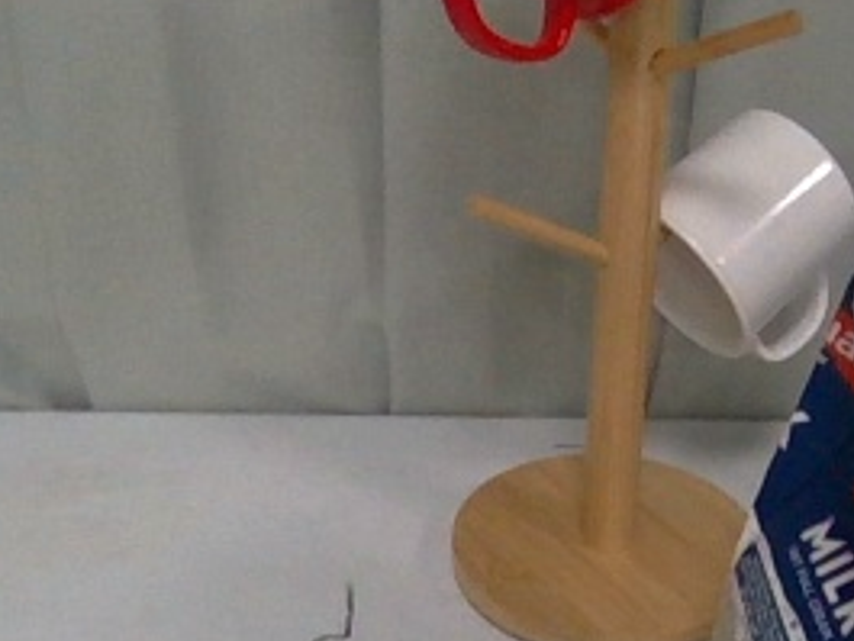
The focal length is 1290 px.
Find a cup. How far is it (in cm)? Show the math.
Position in the image: (758, 204)
Endpoints: (716, 353), (785, 119)
Size in the image = sqrt((785 - 716)^2 + (353 - 119)^2) = 244 px
Real size ≈ 9.3 cm
Distance from the camera = focal length * real size / size in the image = 1290 * 9.3 / 244 = 49.2 cm
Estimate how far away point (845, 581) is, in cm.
33.7
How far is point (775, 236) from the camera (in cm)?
47.0
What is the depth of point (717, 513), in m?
0.55
